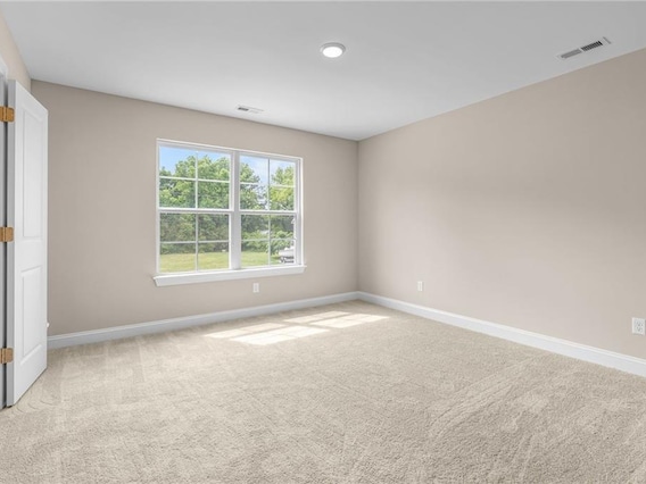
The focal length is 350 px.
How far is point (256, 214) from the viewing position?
15.7 feet

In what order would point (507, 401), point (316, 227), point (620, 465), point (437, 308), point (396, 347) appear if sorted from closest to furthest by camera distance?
point (620, 465) < point (507, 401) < point (396, 347) < point (437, 308) < point (316, 227)

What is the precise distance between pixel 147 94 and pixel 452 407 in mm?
3997

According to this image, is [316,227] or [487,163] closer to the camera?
[487,163]

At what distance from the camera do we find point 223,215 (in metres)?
4.50

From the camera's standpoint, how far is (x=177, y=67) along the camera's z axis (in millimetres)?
3077

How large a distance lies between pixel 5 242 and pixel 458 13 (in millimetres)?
3293

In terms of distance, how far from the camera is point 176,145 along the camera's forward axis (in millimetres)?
4161

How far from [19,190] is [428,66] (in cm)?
324

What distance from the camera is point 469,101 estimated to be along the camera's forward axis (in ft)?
12.8

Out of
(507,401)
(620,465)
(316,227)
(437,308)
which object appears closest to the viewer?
(620,465)

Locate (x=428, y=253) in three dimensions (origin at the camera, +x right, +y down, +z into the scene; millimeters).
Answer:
(1365, 155, 4553)

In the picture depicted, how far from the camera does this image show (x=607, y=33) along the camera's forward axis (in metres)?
2.53

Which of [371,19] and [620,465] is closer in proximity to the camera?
[620,465]

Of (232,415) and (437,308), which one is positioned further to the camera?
(437,308)

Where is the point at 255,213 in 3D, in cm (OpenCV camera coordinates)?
(-91, -39, 474)

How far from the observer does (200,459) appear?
1.78m

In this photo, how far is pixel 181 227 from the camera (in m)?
4.20

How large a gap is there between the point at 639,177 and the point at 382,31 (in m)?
2.33

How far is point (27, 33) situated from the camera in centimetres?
257

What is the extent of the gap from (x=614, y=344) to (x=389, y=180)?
10.3 feet

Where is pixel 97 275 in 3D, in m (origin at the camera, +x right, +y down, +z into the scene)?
(-2.31, 0.34, 3.63)

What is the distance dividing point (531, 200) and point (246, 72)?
3.00m
